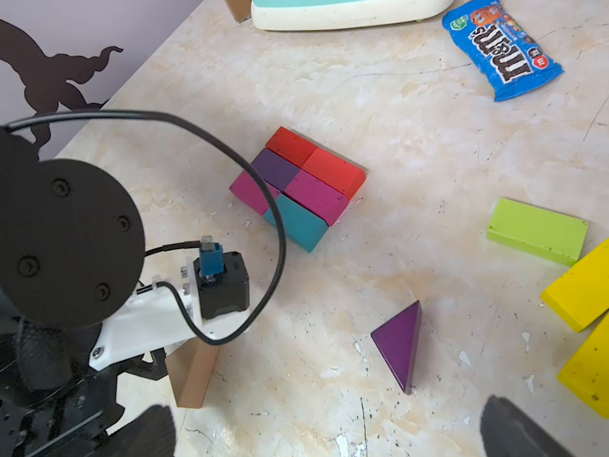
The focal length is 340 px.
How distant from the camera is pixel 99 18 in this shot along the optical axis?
60.5 centimetres

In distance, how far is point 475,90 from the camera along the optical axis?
330 mm

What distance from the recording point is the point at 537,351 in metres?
0.22

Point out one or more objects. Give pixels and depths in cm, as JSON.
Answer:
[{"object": "green block", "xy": [538, 230], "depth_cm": 24.1}, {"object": "purple triangle", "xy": [400, 342], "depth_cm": 23.2}, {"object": "joined group", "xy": [298, 184], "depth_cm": 34.4}]

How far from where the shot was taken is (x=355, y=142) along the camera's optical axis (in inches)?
14.17

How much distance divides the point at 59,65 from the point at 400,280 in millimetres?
649

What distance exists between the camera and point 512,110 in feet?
1.00

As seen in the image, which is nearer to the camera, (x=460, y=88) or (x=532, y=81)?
(x=532, y=81)

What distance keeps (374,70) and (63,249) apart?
0.36 m

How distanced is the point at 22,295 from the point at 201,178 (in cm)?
32.5

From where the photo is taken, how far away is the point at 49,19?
0.56m

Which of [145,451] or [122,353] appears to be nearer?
[145,451]

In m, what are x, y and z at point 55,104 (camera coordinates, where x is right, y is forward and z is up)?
(-0.423, 0.615, 0.198)

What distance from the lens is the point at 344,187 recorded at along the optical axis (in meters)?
0.32

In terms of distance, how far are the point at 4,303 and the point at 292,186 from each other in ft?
0.84

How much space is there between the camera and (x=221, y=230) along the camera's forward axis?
37.7 centimetres

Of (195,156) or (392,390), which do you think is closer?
(392,390)

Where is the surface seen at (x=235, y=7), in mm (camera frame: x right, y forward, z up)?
(-104, 528, 314)
